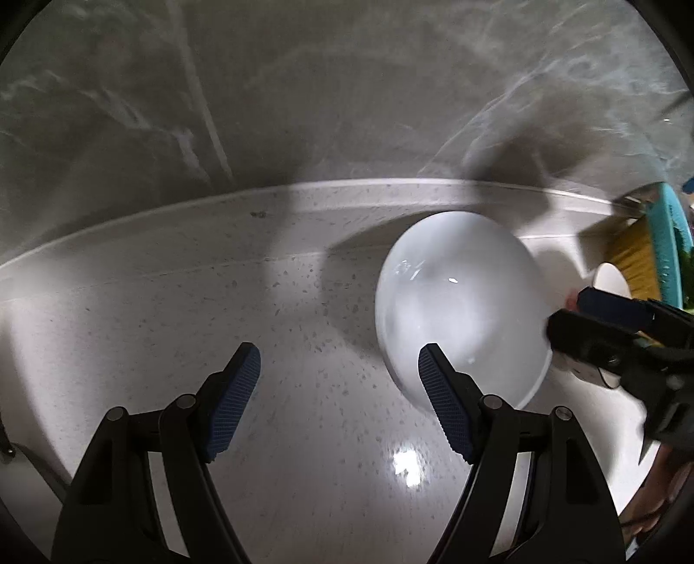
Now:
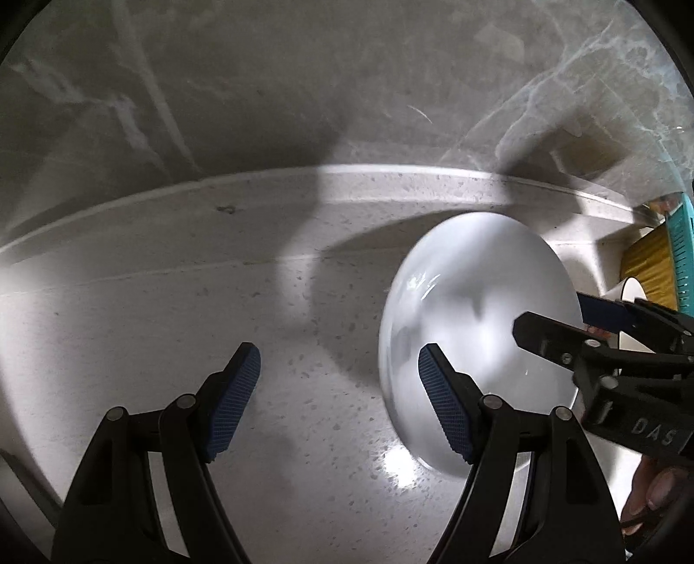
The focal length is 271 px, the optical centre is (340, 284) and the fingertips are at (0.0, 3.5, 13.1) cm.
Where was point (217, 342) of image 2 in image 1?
[245, 324]
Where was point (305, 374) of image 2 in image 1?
[318, 349]
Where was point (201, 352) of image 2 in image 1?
[230, 333]
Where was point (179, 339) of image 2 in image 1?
[209, 324]
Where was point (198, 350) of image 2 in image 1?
[228, 332]
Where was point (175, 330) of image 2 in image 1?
[206, 318]
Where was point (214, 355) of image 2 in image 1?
[241, 335]
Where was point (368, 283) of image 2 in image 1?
[367, 273]
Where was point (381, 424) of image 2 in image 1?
[384, 391]
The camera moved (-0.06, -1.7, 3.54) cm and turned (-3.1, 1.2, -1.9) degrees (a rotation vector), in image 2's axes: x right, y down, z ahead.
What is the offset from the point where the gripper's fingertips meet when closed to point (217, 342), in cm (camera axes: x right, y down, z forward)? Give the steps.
Match in image 1: (245, 324)
Lens distortion: too large to triangulate
Estimated depth ≈ 13.9 cm
Right of the camera ≈ -6.9 cm
Down from the camera ≈ 3.3 cm
From the fingertips = (right, down, depth) − fingertips = (-6.9, 3.3, 13.9) − (0.0, 3.5, 13.1) = (-6.9, -0.2, 0.8) cm
Would the fingertips close on that exact spot? no
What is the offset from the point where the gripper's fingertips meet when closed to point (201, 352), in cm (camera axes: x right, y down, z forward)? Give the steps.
Match in image 1: (230, 333)
Lens distortion: too large to triangulate
Estimated depth ≈ 13.6 cm
Right of the camera ≈ -7.9 cm
Down from the camera ≈ 3.8 cm
From the fingertips = (right, down, depth) − fingertips = (-7.9, 3.8, 13.6) − (0.0, 3.5, 13.1) = (-7.9, 0.3, 0.5) cm
Would the fingertips close on that exact spot? no
